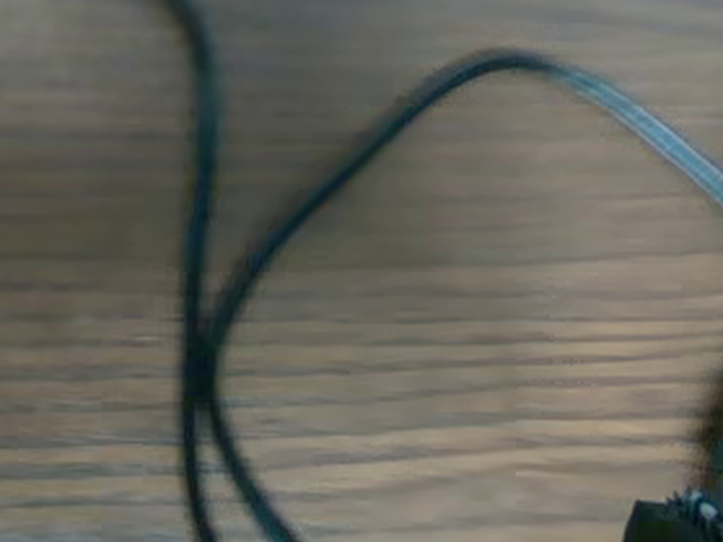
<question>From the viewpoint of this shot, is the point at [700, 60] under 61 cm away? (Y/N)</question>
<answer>Y.</answer>
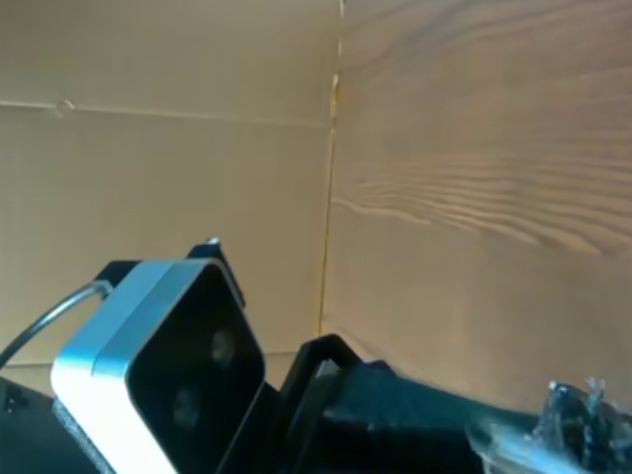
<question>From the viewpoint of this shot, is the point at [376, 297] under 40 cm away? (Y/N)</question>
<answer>N.</answer>
